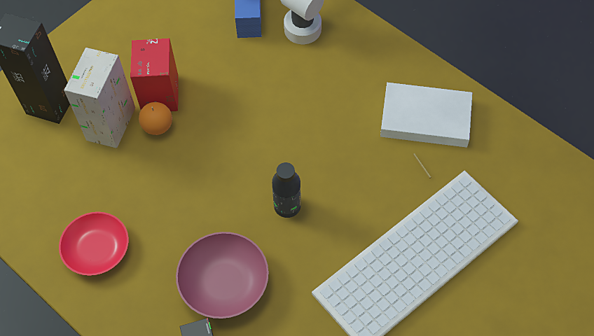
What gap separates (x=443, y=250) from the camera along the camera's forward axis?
4.721 ft

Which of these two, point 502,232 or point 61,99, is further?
point 61,99

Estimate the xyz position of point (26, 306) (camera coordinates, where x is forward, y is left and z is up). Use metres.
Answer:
(2.058, 0.654, -0.337)

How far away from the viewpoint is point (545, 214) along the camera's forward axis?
1.49 meters

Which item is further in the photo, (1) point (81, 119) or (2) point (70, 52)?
(2) point (70, 52)

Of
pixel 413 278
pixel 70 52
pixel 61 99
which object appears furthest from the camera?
pixel 70 52

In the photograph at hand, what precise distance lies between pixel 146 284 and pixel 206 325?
145 millimetres

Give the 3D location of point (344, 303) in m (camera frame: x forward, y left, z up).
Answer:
(1.398, -0.078, -0.223)

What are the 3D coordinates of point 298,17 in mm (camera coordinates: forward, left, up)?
(1624, -2, 288)

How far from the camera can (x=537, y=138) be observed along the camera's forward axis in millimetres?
1563

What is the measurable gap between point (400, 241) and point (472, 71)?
106.2 centimetres

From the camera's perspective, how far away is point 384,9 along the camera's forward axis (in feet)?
8.17

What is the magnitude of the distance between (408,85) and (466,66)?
0.85 m

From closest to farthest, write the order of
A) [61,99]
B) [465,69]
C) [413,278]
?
[413,278] < [61,99] < [465,69]

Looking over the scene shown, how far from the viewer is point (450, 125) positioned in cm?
154.5

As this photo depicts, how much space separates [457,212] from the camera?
1.47m

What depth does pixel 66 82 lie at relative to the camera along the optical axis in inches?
61.83

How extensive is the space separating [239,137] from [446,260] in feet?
1.45

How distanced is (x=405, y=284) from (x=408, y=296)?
0.02 metres

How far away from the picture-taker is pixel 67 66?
165.5cm

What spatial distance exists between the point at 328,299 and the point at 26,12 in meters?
1.54

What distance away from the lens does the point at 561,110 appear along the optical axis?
7.588ft

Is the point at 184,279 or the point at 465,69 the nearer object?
the point at 184,279
